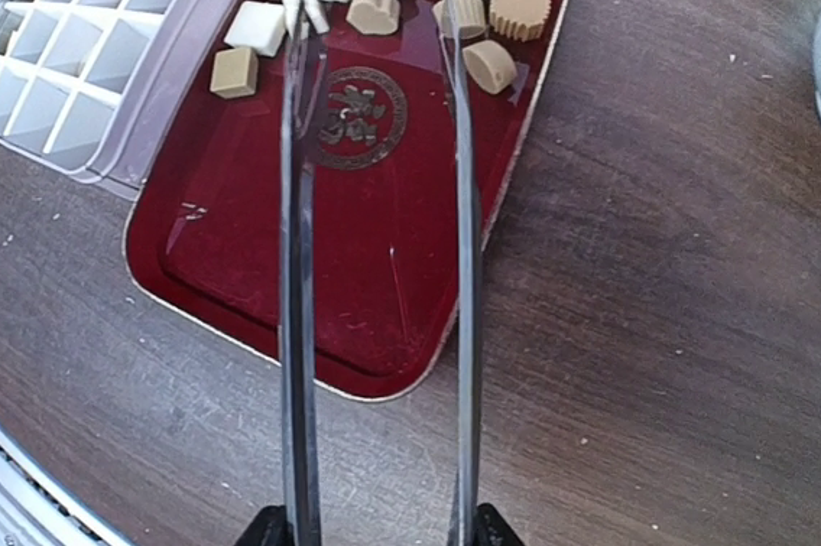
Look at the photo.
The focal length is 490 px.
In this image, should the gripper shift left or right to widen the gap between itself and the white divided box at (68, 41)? Right.
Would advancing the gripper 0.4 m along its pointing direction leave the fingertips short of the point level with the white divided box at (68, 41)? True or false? False.
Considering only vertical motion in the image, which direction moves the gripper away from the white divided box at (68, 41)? Down.
